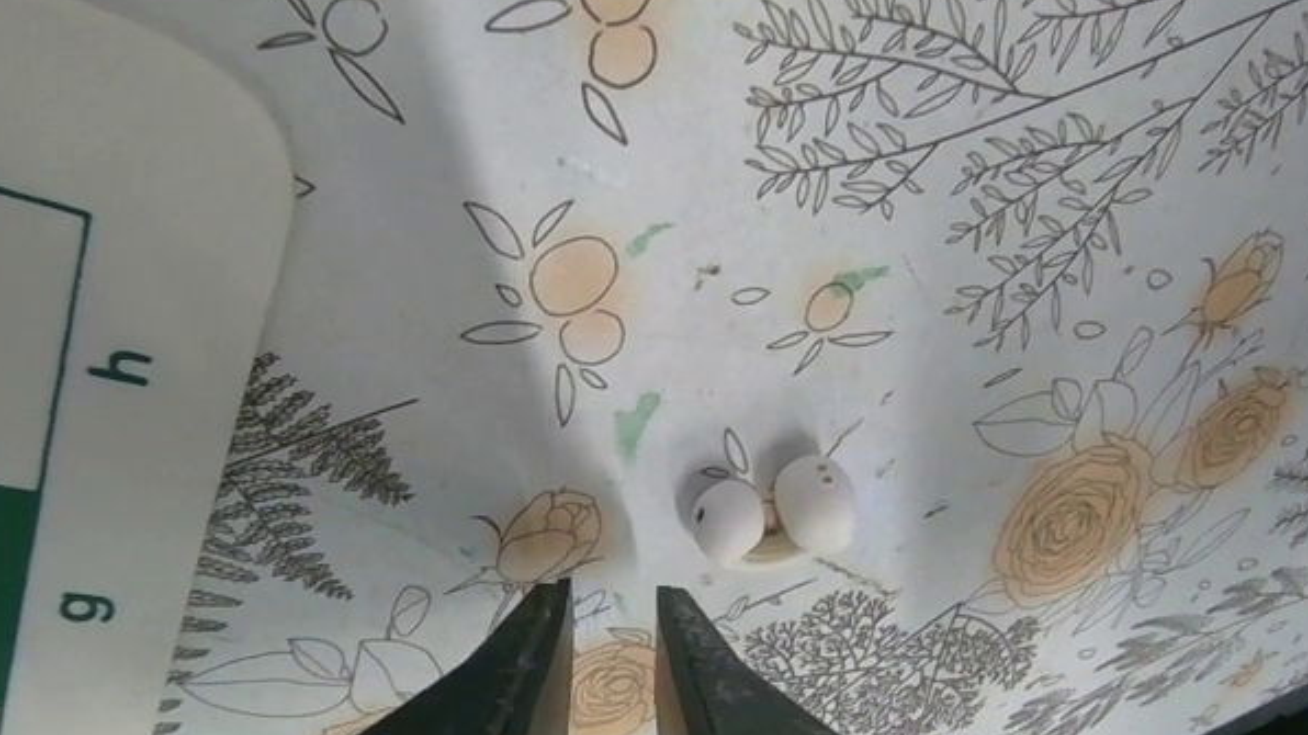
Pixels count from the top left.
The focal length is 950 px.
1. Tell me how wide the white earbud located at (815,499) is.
1.3 cm.
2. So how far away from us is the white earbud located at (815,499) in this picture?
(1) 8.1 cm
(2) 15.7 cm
2
